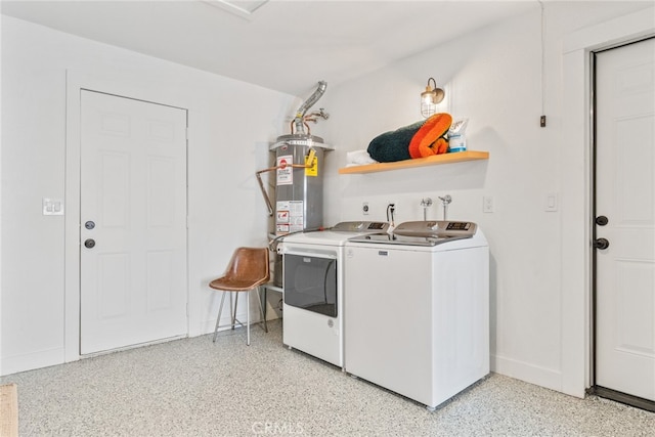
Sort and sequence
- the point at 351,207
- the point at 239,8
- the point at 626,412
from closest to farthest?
the point at 626,412
the point at 239,8
the point at 351,207

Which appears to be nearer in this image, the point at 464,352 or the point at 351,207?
the point at 464,352

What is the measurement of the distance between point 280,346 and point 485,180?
1.99m

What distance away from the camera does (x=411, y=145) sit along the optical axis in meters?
2.57

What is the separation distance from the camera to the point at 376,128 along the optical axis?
3.27 m

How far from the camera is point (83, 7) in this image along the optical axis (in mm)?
2346

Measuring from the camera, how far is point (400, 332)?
2109 mm

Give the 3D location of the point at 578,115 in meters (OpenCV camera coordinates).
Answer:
(1.44, -0.59, 2.12)

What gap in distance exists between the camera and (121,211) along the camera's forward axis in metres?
2.92

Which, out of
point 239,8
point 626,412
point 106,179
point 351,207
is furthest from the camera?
point 351,207

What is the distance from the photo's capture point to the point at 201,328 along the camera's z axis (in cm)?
332

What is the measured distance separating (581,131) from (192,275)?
3.06 metres

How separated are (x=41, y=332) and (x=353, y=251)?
2.24 meters

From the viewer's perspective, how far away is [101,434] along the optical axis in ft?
5.86

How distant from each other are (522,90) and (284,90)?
2.29 metres

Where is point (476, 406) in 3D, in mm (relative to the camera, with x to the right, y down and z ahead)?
(813, 1028, 2027)

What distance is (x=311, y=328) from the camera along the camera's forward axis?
2684mm

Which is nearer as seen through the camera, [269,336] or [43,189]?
[43,189]

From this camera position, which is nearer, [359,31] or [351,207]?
[359,31]

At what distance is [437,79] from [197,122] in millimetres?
2064

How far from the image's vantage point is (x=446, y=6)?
2291 mm

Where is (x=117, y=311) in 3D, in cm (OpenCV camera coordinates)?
(-164, 73, 289)

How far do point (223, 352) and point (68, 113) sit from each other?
6.88ft
